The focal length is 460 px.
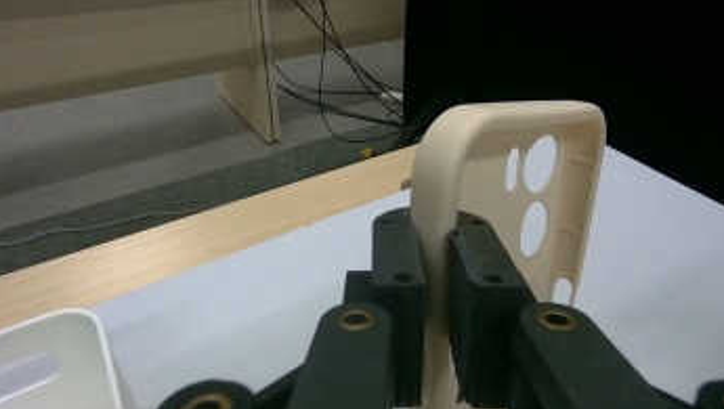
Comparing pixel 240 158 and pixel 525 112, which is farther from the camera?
pixel 240 158

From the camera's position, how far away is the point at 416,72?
1.404 meters

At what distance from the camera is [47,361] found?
31.6 centimetres

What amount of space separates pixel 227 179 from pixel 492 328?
5.169 feet

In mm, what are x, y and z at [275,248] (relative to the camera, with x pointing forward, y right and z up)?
(408, -75, -39)

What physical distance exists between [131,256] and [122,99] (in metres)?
1.846

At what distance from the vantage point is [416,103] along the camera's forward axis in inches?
57.92

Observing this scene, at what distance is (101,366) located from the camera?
0.256 metres

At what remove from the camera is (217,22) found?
1418 millimetres

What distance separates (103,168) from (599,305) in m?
1.653

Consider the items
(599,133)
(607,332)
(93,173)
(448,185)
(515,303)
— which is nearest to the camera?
(515,303)

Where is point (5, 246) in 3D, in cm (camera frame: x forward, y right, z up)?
(130.2, -97.9, -11.6)

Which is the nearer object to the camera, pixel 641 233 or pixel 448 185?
pixel 448 185

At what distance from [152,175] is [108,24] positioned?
49.8cm

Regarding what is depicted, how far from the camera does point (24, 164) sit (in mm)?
1613

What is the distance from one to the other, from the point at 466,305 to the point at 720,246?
1.560 feet

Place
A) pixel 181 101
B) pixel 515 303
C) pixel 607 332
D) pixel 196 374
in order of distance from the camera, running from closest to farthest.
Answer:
pixel 515 303
pixel 196 374
pixel 607 332
pixel 181 101

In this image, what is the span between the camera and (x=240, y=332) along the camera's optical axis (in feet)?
1.105

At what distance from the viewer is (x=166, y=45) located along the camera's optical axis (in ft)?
4.515

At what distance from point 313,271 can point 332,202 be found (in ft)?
0.402

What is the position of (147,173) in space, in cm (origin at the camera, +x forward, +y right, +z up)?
(159.4, -72.5, 10.6)

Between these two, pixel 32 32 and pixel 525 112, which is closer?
pixel 525 112

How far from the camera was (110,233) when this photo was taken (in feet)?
4.415
